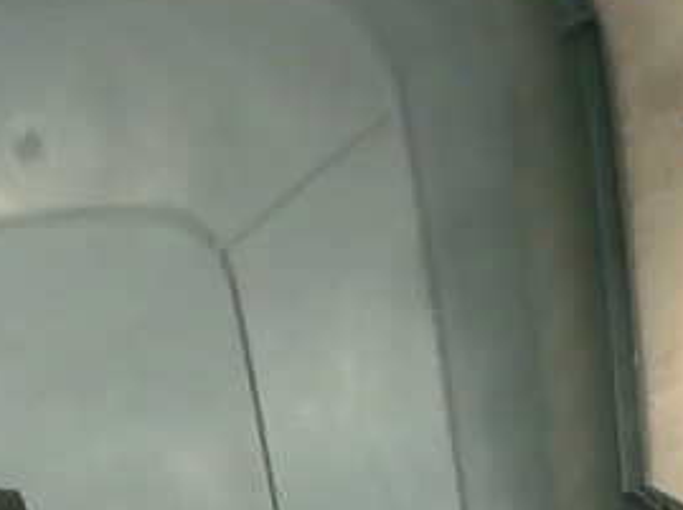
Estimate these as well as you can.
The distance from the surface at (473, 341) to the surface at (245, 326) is 5.3 centimetres.
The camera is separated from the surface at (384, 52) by 20.7 centimetres.
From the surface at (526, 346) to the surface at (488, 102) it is 5.0 centimetres.
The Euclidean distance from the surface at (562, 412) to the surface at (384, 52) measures 8.5 centimetres.
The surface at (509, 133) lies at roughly 20.9 centimetres from the camera.
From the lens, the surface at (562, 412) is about 21.7 centimetres away.
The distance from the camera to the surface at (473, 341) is 20.8 centimetres.
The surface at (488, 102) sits 20.8 centimetres from the camera.
